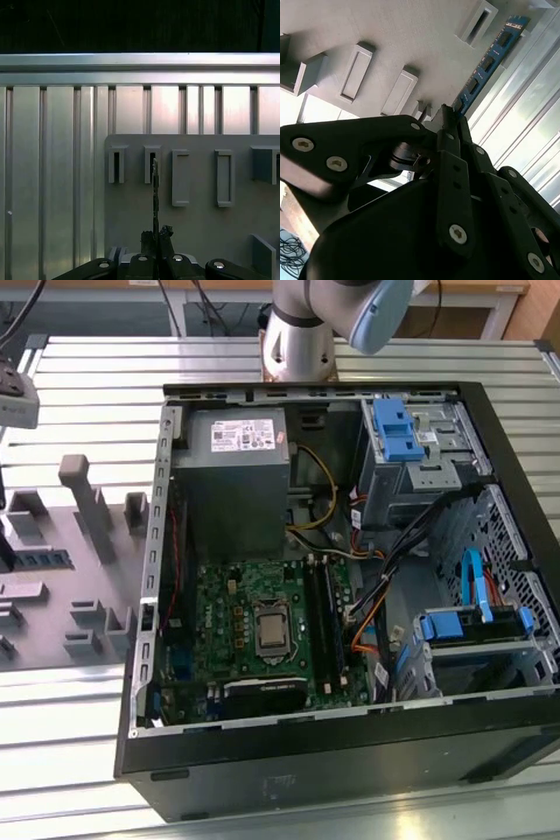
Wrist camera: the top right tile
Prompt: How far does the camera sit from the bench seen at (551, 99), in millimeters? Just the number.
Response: 248

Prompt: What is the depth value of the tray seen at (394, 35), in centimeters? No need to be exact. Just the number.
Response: 21

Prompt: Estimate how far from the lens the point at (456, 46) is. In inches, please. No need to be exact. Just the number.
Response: 9

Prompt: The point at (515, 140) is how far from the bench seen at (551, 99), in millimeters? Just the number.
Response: 62

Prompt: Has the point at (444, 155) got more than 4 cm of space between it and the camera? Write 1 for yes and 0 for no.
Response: 1

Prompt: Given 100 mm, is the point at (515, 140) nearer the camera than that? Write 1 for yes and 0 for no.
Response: 0

